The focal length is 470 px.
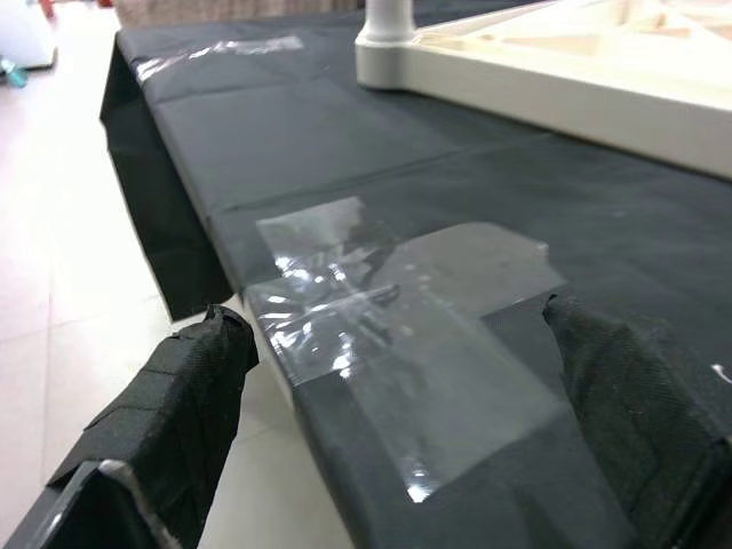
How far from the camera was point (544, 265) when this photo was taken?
19.9 centimetres

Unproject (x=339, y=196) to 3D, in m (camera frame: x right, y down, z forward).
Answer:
(-0.018, -0.043, 0.252)

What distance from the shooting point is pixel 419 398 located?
14.8 centimetres

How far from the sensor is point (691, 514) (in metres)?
0.063

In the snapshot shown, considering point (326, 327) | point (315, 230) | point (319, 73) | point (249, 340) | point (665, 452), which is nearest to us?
point (665, 452)

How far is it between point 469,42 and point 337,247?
0.255 metres

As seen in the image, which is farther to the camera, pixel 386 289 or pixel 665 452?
pixel 386 289

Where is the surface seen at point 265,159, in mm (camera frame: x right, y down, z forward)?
(-66, -72, 290)

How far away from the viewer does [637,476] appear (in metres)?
0.073

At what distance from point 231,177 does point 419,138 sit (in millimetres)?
127

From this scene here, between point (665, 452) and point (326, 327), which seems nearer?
point (665, 452)

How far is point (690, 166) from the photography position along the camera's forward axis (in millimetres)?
277

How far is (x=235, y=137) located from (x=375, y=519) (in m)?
0.271

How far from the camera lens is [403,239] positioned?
21.8cm

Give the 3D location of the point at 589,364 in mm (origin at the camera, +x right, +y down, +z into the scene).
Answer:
(41, 17, 87)

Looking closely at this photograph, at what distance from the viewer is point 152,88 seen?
418mm

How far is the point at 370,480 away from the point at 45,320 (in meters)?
1.310

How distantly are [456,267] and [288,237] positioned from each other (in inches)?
3.19

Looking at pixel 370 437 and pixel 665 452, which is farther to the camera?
pixel 370 437

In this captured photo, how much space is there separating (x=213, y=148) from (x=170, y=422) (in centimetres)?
27.1

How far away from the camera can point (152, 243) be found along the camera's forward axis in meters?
0.812

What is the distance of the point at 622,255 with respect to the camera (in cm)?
20.3

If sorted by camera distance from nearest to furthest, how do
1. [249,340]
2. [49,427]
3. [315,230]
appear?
1. [249,340]
2. [315,230]
3. [49,427]
